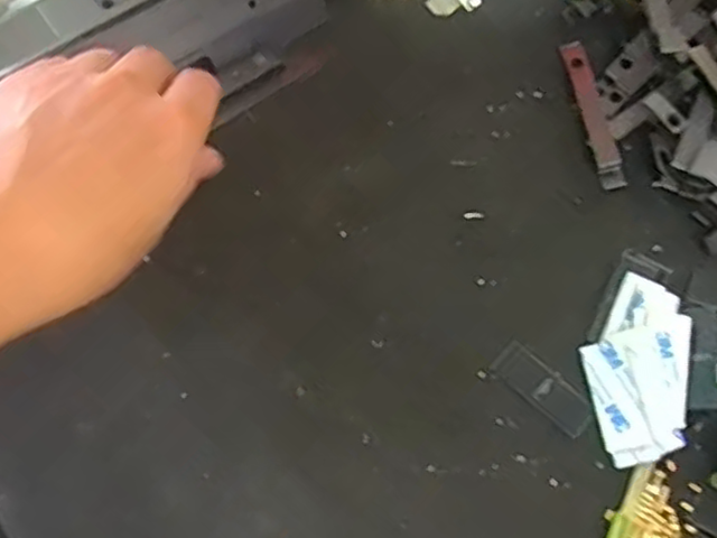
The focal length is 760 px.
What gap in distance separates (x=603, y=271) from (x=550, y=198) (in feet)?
0.16

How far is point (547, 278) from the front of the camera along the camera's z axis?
0.38 meters

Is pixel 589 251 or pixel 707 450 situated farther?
pixel 589 251

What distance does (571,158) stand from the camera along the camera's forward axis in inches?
16.31

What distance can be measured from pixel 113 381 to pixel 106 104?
5.06 inches

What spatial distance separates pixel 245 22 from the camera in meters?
0.41

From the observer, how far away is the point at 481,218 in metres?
0.40

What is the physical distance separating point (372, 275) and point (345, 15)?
0.17m

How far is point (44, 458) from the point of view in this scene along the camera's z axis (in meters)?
0.33

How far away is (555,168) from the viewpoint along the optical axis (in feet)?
1.35

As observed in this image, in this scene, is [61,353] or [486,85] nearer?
[61,353]

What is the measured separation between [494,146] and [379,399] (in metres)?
0.16

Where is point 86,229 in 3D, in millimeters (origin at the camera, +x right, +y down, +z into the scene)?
(-96, -14, 267)

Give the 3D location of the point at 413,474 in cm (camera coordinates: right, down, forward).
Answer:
(2.5, 9.2, 33.7)

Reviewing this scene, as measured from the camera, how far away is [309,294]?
0.37 m

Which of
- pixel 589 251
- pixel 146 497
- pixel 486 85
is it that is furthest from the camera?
pixel 486 85

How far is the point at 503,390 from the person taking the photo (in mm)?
358

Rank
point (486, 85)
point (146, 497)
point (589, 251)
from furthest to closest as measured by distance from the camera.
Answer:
1. point (486, 85)
2. point (589, 251)
3. point (146, 497)

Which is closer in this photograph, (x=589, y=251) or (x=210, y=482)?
(x=210, y=482)

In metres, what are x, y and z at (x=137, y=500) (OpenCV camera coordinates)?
(-0.095, 0.099, 0.323)

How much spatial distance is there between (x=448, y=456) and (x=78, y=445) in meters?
0.16

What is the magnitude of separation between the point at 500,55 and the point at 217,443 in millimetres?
271

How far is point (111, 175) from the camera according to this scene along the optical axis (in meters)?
0.27
